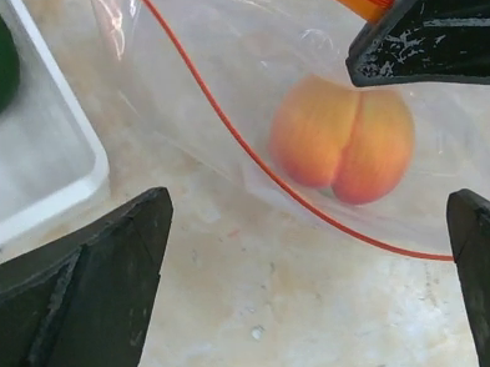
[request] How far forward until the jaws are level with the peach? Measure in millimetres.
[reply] 85 mm
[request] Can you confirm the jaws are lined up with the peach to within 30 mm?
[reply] no
